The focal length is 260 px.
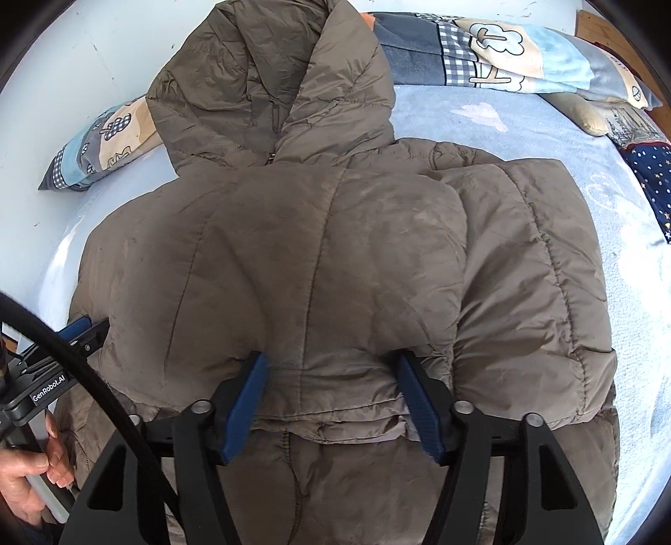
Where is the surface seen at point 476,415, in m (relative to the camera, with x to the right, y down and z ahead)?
(0.044, 0.038, 0.062)

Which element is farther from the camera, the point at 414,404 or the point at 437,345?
the point at 437,345

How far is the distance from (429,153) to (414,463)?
0.24m

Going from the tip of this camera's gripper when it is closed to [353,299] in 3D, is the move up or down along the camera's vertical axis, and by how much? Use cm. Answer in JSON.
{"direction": "up", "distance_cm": 3.2}

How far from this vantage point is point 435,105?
31.2 cm

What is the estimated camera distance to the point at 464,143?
25.5 cm

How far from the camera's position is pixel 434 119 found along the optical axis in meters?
0.29

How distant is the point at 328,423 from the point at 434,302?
2.76 inches

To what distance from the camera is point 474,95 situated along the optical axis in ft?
1.03

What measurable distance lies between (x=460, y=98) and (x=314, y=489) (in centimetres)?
53.4

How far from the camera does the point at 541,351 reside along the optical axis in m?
0.10

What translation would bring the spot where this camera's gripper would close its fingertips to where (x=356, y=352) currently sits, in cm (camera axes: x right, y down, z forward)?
(0.9, -1.0, -2.6)

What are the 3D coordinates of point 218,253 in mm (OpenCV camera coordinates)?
(-54, -17, 115)

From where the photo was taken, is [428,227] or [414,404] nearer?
[414,404]

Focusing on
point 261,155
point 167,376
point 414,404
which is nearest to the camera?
point 414,404

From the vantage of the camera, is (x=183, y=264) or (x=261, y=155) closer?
(x=183, y=264)

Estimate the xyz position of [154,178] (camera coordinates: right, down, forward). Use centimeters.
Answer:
(-33.8, -21.1, 37.4)

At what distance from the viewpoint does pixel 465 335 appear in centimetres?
11.5

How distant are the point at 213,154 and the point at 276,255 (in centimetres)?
23.0

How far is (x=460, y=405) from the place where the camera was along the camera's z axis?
68mm

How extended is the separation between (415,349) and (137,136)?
29.34 inches

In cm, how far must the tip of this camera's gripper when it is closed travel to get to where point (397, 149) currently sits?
19.8

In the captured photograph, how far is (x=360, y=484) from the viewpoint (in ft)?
0.30

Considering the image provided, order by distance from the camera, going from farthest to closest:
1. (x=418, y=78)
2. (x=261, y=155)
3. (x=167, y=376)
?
(x=418, y=78)
(x=261, y=155)
(x=167, y=376)

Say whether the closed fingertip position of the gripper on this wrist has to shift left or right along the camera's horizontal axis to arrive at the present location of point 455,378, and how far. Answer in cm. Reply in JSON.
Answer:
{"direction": "right", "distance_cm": 6.0}

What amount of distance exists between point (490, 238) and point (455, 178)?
53 mm

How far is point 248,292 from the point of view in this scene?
0.360ft
